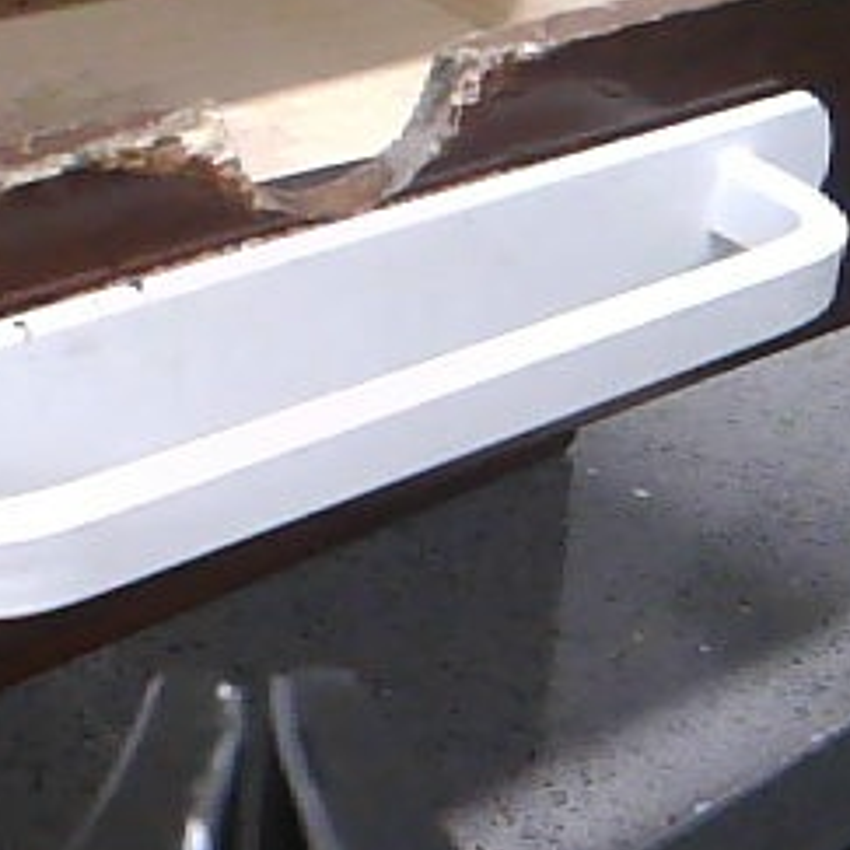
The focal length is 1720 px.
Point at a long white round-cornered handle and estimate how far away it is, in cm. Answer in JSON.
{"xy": [288, 358], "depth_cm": 25.0}
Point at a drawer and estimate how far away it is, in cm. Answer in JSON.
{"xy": [187, 173], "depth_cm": 23.5}
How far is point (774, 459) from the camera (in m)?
0.51
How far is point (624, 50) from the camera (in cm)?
27.2
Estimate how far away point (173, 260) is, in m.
0.24
